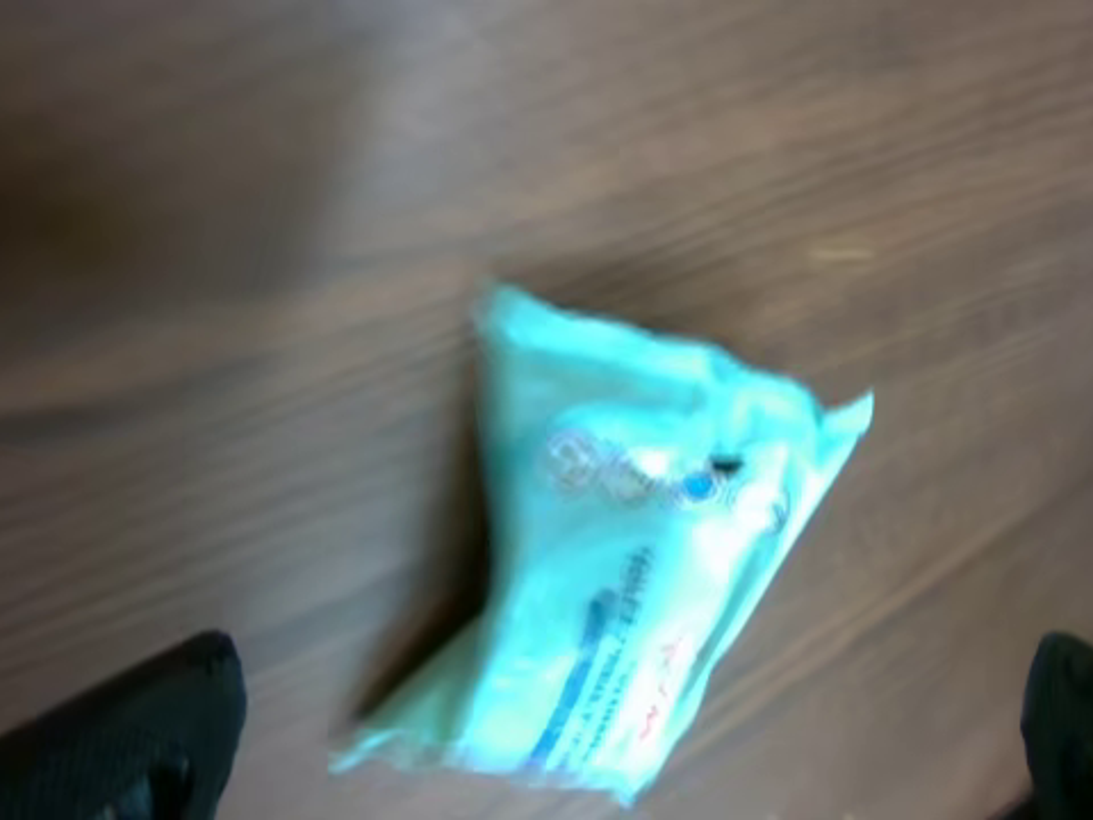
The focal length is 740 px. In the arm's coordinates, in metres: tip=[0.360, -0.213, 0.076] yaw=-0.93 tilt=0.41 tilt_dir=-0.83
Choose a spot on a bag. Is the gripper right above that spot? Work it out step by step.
Bag: at (668, 454)
Going straight down, the gripper lands at: (477, 437)
Error right in the image ≈ 0.037 m
Error up in the image ≈ -0.003 m
Image right, in the arm's axes = (cos(yaw), sin(yaw)) = (cos(-0.93), sin(-0.93)) = (0.598, -0.802)
Image up, in the arm's axes = (-sin(yaw), cos(yaw)) = (0.802, 0.598)
Move = error right × image right + error up × image up = 0.037 × (0.598, -0.802) + (-0.003) × (0.802, 0.598) = (0.020, -0.031) m
New position = tip + move = (0.360, -0.213) + (0.020, -0.031) = (0.380, -0.244) m
Length of the move = √(0.020² + (-0.031)²) = 0.037 m
Lined up (within 0.02 m)? 0.037 ≥ 0.02, so no
